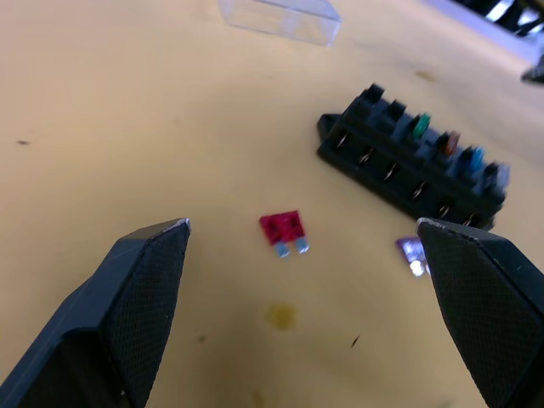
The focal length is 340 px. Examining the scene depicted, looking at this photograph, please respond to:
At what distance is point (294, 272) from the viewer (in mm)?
133

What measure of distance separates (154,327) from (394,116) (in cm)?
15.9

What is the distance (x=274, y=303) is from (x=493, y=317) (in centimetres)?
7.1

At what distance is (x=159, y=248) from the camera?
78 millimetres

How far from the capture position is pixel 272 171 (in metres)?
0.17

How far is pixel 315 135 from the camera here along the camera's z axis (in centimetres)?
19.6

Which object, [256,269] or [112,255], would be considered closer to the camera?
[112,255]

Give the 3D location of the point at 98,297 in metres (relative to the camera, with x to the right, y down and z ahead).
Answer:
(-0.031, 0.017, 0.060)

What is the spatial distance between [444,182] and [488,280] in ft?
0.36

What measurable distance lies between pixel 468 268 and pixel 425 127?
0.12 metres

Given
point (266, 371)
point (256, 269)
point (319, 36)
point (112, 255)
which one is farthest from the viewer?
point (319, 36)

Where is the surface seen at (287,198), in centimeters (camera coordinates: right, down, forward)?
(0.7, -0.2, 15.8)

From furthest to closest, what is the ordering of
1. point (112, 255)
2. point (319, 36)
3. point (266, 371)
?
point (319, 36) → point (266, 371) → point (112, 255)

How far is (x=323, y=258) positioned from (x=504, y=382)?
82 millimetres

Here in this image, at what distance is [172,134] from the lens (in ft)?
0.52

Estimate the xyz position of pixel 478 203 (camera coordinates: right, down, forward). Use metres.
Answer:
(0.101, 0.001, 0.164)

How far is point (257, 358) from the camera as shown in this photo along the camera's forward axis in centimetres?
10.5

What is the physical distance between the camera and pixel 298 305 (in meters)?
0.12

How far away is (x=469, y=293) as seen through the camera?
76 mm

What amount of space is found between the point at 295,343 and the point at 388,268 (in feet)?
0.20

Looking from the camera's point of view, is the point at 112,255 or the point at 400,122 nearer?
the point at 112,255

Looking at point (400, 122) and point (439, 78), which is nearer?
point (400, 122)

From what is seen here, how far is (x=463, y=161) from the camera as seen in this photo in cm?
17.6
